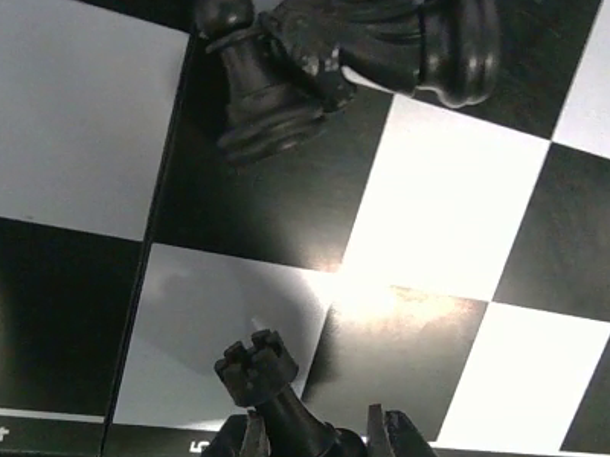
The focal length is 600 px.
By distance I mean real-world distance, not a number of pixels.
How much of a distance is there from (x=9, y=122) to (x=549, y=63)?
0.085 m

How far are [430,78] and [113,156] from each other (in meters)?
0.047

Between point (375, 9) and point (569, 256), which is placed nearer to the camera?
point (375, 9)

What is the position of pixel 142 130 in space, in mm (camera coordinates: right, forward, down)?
(-24, 87, -14)

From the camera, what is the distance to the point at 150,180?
90 mm

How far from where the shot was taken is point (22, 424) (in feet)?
0.317

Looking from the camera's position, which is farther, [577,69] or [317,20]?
[577,69]

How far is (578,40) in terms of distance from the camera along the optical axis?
3.96 inches

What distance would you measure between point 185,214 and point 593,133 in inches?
2.91

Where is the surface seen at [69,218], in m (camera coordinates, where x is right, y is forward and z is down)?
(-0.035, 0.088, -0.001)

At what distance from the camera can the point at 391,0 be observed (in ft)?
0.266

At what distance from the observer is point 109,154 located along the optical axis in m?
0.087

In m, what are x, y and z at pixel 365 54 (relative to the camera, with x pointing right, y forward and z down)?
(0.008, 0.082, -0.024)

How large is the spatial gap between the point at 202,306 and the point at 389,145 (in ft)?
0.133

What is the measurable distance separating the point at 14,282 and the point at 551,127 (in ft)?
0.301

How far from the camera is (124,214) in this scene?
9.0 centimetres

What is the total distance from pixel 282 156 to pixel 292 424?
0.040 m

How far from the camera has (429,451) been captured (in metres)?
0.075

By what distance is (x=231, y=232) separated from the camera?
0.313 feet

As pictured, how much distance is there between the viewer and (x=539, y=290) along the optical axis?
4.53 inches
